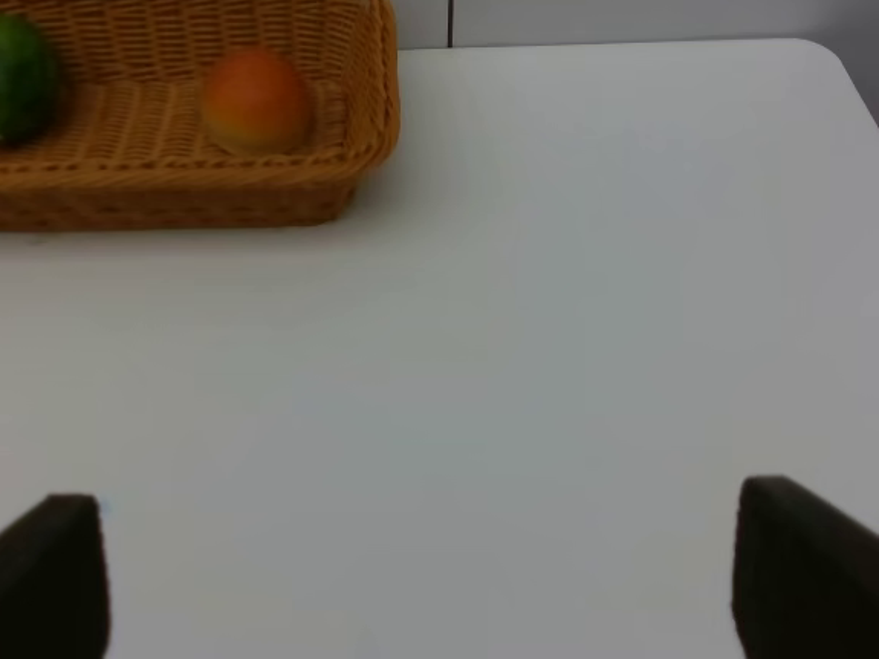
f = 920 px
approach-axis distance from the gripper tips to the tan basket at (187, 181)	0.370 m.
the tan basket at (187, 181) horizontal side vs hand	Left.
